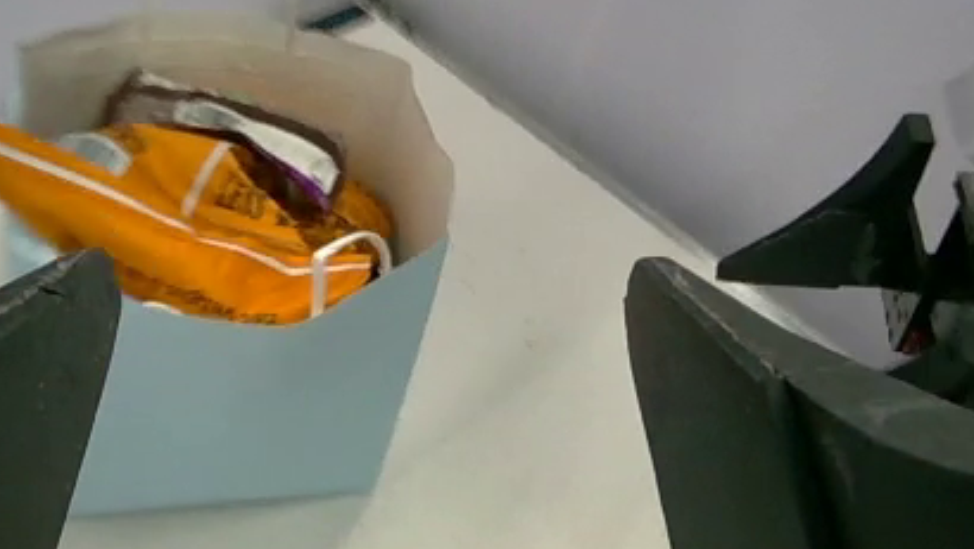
side shift to align with the blue-white bag seen at column 219, row 412 = Left: 0.084 metres.
the blue-white bag seen at column 219, row 412 along-axis offset from the jaw tips = 0.116 metres.
the orange bag seen at column 198, row 243 lateral position vs fingertips = Left: 0.075 metres.
fingertip plane to the orange bag seen at column 198, row 243 = 0.129 metres.
